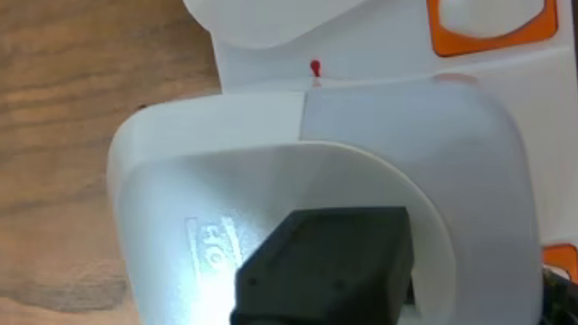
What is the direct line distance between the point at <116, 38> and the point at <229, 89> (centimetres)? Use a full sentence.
The point at <116, 38> and the point at <229, 89> are 5.2 cm apart.
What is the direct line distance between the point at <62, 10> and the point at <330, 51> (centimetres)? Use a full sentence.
The point at <62, 10> and the point at <330, 51> are 8.8 cm apart.
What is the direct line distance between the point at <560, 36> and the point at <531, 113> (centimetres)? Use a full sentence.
The point at <560, 36> and the point at <531, 113> are 1.4 cm apart.
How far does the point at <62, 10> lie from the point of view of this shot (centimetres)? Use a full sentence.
From where the picture was taken, the point at <62, 10> is about 14.5 cm away.
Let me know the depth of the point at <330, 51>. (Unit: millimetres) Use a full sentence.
The point at <330, 51> lies at roughly 101 mm from the camera.
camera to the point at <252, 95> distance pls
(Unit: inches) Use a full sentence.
The distance between the lens and the point at <252, 95> is 3.2 in.
